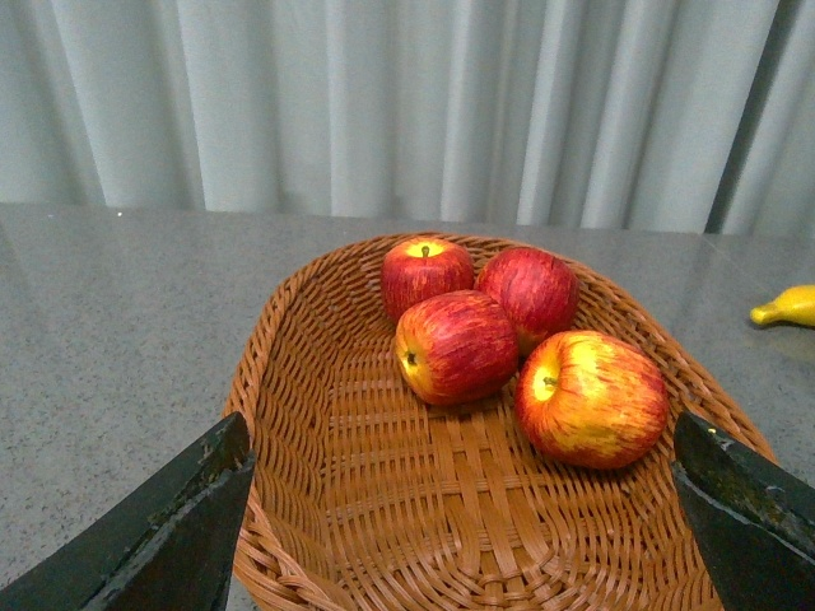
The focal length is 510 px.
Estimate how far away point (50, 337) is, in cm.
38.9
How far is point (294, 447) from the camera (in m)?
0.254
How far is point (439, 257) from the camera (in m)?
0.346
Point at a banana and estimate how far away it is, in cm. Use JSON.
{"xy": [793, 306], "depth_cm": 43.0}
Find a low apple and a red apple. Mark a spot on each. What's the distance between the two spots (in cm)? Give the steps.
Low apple: pixel (423, 267), depth ≈ 33.8 cm
Red apple: pixel (590, 393), depth ≈ 23.5 cm
Gap across the image ≈ 10.0 cm
Depth gap = 33.8 - 23.5 = 10.3 cm
Straight-line distance = √(gap across the image² + depth gap²) = √(10.0² + 10.3²) = 14.4 cm
